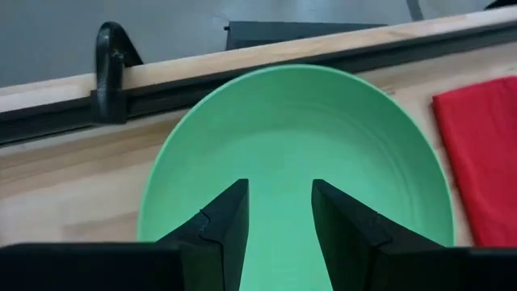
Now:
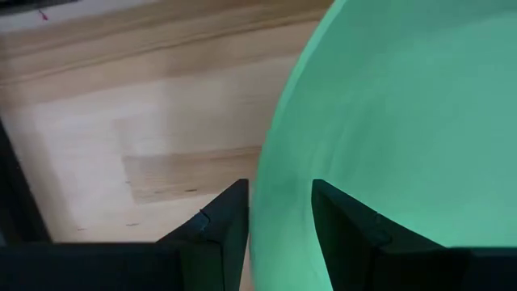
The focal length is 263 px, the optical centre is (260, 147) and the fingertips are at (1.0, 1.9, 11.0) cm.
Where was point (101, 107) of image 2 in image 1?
[48, 196]
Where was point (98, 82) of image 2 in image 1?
[48, 181]
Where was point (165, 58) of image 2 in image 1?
[91, 165]
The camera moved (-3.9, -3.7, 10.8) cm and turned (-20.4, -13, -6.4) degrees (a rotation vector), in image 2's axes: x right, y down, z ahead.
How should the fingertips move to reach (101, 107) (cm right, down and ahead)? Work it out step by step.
Match in image 1: (48, 196)
Lens distortion: small
With the camera's turn undone = (48, 196) rotated by (20.4, 13, 6.4) degrees = (132, 83)
Shift in x = 132 − 101 = 31 px
Pixels from centre = 132 − 260 = -128 px
Depth = (focal length × move right − pixels from centre × move ahead) / shift = (263 × (-3.9) − (-128) × 10.8) / 31 = (-1025.7 − (-1382.4)) / 31 = 356.7 / 31 = 11.5 cm
Right of the camera = (x − centre x) × depth / focal length = (101 − 260) × 11.5 / 263 = -7.0 cm
Down from the camera = (y − centre y) × depth / focal length = (107 − 147) × 11.5 / 263 = -1.7 cm
From the fingertips = (right, down, depth) − fingertips = (-7.0, -1.7, 11.5) − (1.0, 1.9, 11.0) = (-8.0, -3.6, 0.5) cm
If I closed now, would that point be between the fingertips? no
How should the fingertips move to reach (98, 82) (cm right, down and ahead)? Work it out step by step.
Match in image 1: (48, 181)
Lens distortion: small
With the camera's turn undone = (48, 181) rotated by (20.4, 13, 6.4) degrees = (131, 69)
Shift in x = 131 − 98 = 33 px
Pixels from centre = 131 − 260 = -129 px
Depth = (focal length × move right − pixels from centre × move ahead) / shift = (263 × (-3.9) − (-129) × 10.8) / 33 = (-1025.7 − (-1393.2)) / 33 = 367.5 / 33 = 11.1 cm
Right of the camera = (x − centre x) × depth / focal length = (98 − 260) × 11.1 / 263 = -6.8 cm
Down from the camera = (y − centre y) × depth / focal length = (82 − 147) × 11.1 / 263 = -2.7 cm
From the fingertips = (right, down, depth) − fingertips = (-6.8, -2.7, 11.1) − (1.0, 1.9, 11.0) = (-7.8, -4.6, 0.1) cm
If I closed now, would that point be between the fingertips? no
